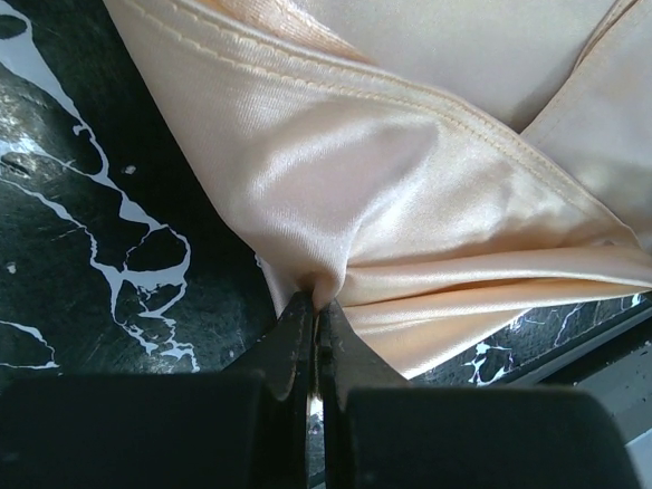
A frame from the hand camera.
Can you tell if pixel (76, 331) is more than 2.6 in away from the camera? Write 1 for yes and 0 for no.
1
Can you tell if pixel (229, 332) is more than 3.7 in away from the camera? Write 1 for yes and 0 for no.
1
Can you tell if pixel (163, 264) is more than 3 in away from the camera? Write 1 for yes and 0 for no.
1
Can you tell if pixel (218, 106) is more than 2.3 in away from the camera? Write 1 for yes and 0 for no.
1
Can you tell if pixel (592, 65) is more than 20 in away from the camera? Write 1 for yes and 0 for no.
0
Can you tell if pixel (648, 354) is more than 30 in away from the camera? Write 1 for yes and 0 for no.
0
